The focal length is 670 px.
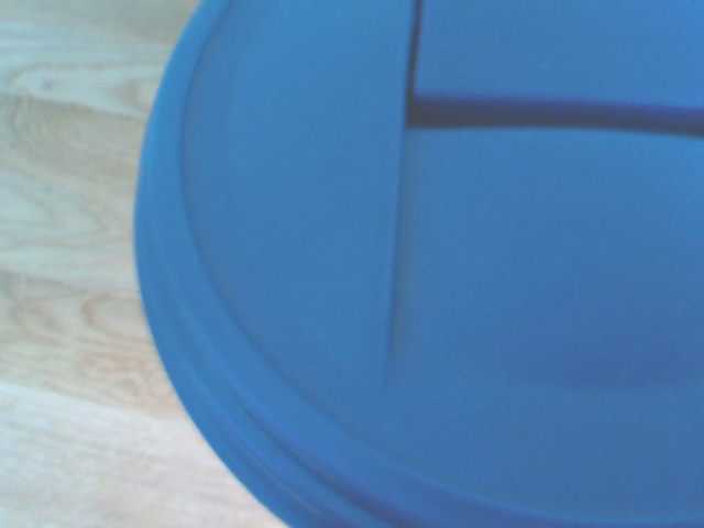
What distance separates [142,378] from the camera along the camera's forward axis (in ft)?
1.00

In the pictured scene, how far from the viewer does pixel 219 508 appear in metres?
0.28

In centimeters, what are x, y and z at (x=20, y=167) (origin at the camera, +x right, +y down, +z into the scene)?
(-17.6, -4.8, 35.6)

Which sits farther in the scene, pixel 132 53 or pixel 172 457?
pixel 132 53

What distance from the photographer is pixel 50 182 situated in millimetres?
352

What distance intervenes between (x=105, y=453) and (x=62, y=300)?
7.8 cm

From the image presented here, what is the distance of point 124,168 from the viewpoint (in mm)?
355

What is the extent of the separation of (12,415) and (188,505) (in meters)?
0.09

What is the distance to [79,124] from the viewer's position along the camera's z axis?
14.45 inches

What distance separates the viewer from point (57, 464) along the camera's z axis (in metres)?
0.29

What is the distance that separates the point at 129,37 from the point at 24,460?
23.9cm

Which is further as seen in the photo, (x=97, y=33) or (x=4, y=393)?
(x=97, y=33)

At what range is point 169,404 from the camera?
0.30 metres

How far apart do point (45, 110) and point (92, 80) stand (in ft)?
0.10

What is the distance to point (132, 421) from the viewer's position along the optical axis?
0.30 meters

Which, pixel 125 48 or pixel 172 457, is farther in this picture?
pixel 125 48

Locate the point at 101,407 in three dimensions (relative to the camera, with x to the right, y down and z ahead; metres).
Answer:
(-0.112, 0.067, 0.300)
